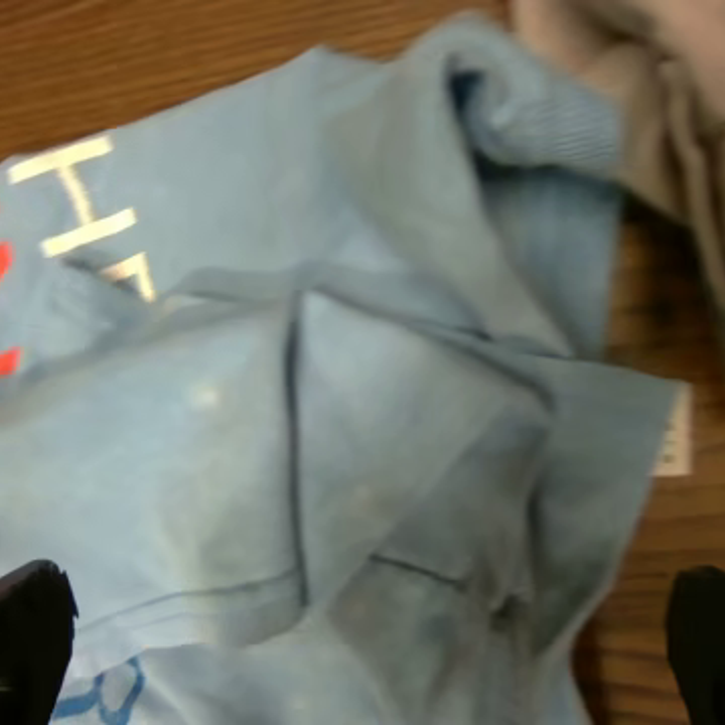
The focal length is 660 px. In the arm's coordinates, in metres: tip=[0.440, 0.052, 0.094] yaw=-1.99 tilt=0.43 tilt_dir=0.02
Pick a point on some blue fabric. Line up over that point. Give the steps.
Blue fabric: at (319, 450)
Spot straight below the gripper: (426, 484)
Offset right in the picture ≈ -0.030 m
Offset up in the picture ≈ 0.008 m
Picture right, in the arm's axes = (cos(yaw), sin(yaw)) = (cos(-1.99), sin(-1.99)) = (-0.407, -0.913)
Picture up, in the arm's axes = (-sin(yaw), cos(yaw)) = (0.913, -0.407)
Move = offset right × picture right + offset up × picture up = -0.030 × (-0.407, -0.913) + 0.008 × (0.913, -0.407) = (0.020, 0.024) m
New position = tip + move = (0.440, 0.052) + (0.020, 0.024) = (0.460, 0.076) m
Distance to move = √(0.020² + 0.024²) = 0.031 m
Lined up before the move (within 0.02 m)? 0.031 ≥ 0.02, so no
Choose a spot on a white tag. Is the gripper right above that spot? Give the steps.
White tag: at (681, 446)
Spot straight below the gripper: (426, 484)
Offset right in the picture ≈ 0.067 m
Offset up in the picture ≈ 0.009 m
Picture right, in the arm's axes = (cos(yaw), sin(yaw)) = (cos(-1.99), sin(-1.99)) = (-0.407, -0.913)
Picture up, in the arm's axes = (-sin(yaw), cos(yaw)) = (0.913, -0.407)
Move = offset right × picture right + offset up × picture up = 0.067 × (-0.407, -0.913) + 0.009 × (0.913, -0.407) = (-0.019, -0.065) m
New position = tip + move = (0.440, 0.052) + (-0.019, -0.065) = (0.421, -0.013) m
Distance to move = √((-0.019)² + (-0.065)²) = 0.068 m
Lined up (within 0.02 m)? 0.068 ≥ 0.02, so no
